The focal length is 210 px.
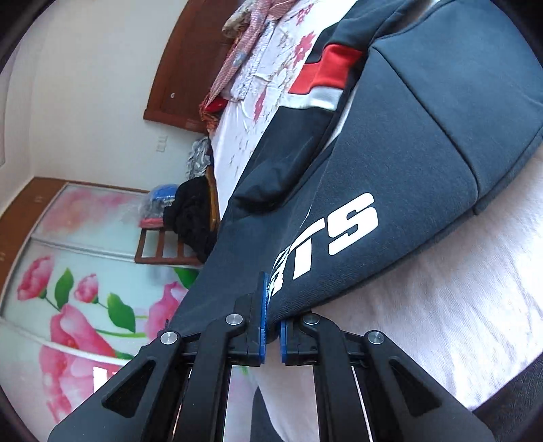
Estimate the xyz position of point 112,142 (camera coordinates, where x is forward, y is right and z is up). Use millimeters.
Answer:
(1485, -1539, 834)

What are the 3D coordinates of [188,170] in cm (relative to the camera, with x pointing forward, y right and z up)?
(177.5, -75.7, 52.5)

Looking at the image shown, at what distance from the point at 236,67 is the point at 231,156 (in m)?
0.617

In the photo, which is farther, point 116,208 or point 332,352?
point 116,208

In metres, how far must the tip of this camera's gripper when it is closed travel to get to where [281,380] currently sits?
0.269

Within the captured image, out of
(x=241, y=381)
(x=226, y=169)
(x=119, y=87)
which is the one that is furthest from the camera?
(x=119, y=87)

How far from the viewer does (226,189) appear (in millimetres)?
744

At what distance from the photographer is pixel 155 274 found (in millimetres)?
1368

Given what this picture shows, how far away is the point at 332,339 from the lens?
0.068 meters

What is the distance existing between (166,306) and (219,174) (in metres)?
0.967

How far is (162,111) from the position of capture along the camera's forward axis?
1458 millimetres

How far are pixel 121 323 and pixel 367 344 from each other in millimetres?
1438

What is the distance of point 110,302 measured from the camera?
1.022 m

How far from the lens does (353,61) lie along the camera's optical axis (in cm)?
18.8

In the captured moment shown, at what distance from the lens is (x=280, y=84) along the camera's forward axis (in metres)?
0.455

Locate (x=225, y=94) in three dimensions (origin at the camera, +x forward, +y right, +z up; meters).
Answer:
(1.072, -0.279, 0.814)

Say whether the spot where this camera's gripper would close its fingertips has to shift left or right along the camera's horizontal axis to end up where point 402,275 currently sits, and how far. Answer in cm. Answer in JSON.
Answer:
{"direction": "right", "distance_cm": 11.7}

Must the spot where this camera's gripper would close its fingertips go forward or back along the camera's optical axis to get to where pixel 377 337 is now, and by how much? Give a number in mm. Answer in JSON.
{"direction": "back", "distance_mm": 64}

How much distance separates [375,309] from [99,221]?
79.43 inches

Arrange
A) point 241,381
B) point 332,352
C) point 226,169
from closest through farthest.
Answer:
point 332,352 < point 226,169 < point 241,381

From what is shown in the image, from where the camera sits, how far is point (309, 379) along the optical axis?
9.14 inches

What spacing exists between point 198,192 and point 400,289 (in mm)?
1159

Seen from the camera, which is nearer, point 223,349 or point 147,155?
point 223,349

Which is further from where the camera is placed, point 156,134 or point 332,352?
point 156,134

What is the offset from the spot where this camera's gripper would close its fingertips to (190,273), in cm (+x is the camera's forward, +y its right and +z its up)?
(139.8, -62.7, -31.3)

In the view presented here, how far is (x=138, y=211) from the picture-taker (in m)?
1.099

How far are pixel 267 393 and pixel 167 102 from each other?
2000mm
